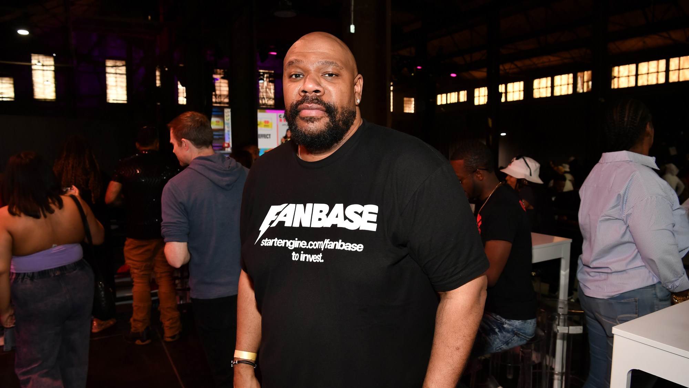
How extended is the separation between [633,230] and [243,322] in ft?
5.38

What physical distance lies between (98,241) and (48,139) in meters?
7.73

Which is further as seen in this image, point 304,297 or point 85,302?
point 85,302

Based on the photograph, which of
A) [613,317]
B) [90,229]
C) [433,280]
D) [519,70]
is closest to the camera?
[433,280]

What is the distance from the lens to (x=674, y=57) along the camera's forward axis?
1414cm

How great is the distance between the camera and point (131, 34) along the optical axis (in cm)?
916

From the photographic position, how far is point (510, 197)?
224cm

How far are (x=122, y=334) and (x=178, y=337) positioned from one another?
1.80ft

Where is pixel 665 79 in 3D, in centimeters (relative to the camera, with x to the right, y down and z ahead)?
(1040, -371, 1431)

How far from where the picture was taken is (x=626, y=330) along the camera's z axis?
1.40m

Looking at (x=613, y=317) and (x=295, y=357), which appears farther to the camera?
(x=613, y=317)

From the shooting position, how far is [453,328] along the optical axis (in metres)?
1.08

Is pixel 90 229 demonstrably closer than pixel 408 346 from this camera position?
No

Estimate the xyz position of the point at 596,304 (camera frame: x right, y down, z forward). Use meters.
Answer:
(1.16, 0.51, 2.04)

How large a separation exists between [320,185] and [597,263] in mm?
1505

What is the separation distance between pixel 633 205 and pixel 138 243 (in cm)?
337

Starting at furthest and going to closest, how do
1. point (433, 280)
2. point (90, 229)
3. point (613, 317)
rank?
point (90, 229) > point (613, 317) > point (433, 280)

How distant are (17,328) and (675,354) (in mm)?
2772

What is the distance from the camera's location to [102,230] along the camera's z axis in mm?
2494

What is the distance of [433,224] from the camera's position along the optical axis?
1070mm

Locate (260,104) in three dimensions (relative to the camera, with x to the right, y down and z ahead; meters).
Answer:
(-2.85, -3.02, 14.94)

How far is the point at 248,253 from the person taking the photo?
132 cm

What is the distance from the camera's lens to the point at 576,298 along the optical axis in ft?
15.3
